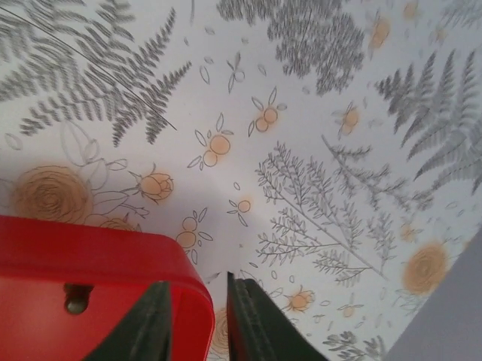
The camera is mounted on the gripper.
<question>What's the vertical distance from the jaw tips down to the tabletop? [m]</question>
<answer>The drop is 0.100 meters.</answer>
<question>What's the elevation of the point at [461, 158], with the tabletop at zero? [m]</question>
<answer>It's 0.000 meters up.</answer>
